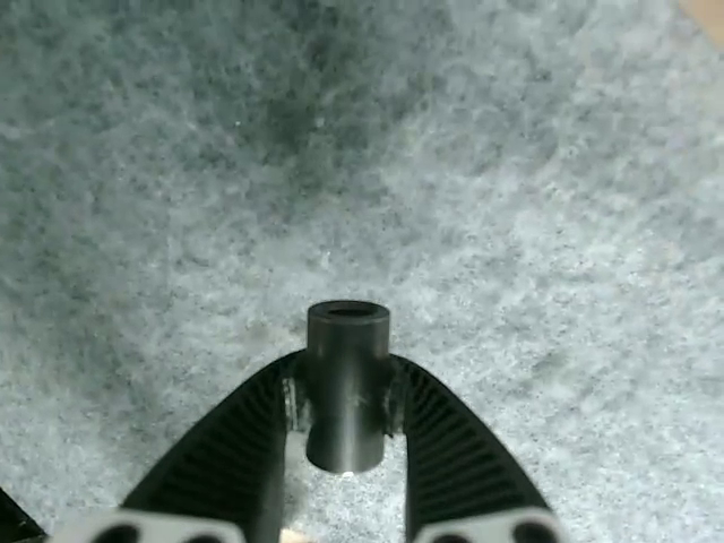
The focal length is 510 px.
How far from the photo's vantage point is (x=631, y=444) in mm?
204

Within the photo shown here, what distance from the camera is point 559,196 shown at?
0.167m

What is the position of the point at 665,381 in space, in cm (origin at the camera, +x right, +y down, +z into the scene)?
(11.0, 4.2, 19.4)

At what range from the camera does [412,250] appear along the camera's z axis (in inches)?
6.79

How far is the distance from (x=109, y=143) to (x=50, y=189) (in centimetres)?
2.6

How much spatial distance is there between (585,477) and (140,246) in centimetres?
19.2

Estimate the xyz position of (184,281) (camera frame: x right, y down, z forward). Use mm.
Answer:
(-65, 3, 175)

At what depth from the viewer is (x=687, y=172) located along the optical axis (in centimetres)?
16.6

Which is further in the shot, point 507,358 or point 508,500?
point 507,358

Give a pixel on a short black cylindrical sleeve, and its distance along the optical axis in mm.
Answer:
(347, 361), 109 mm

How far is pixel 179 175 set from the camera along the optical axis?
6.42 inches

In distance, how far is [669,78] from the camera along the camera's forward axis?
0.157 meters

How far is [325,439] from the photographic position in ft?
0.365

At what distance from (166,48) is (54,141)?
1.85 inches

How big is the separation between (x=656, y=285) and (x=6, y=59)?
0.222m

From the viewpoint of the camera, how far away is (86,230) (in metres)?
0.169

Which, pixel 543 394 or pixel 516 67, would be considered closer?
pixel 516 67
